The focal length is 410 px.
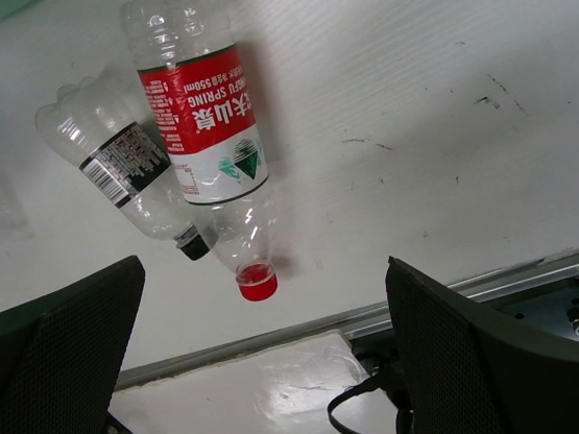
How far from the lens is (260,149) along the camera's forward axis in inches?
10.94

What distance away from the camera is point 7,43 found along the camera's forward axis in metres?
0.315

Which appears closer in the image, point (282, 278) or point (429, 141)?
point (429, 141)

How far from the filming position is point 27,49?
1.030 feet

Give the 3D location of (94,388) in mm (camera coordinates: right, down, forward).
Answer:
(-53, 47, 109)

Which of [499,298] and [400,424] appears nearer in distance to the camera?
[400,424]

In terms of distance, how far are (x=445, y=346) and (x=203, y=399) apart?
48.1 cm

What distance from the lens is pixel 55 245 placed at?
0.430 meters

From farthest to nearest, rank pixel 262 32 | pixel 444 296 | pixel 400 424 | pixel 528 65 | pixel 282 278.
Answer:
pixel 282 278 → pixel 400 424 → pixel 262 32 → pixel 528 65 → pixel 444 296

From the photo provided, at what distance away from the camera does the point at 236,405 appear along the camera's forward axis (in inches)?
19.56

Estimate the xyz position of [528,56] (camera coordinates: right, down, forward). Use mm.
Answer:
(139, -93, 238)

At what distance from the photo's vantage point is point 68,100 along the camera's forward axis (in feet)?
0.894

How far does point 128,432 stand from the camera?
60.9 centimetres

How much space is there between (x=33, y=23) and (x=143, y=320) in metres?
0.310

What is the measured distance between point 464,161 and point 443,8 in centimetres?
9.7

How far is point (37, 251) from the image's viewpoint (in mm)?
443

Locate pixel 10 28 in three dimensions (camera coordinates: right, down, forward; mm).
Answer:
(-215, -146, 308)

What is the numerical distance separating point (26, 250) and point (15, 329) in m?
0.437

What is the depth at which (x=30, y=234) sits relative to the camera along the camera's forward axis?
16.92 inches

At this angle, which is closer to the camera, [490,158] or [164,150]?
[490,158]

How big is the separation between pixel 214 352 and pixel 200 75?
1.081 ft

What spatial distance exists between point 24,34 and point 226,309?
11.59 inches

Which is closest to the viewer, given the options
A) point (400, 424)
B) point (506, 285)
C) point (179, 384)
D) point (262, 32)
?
point (262, 32)
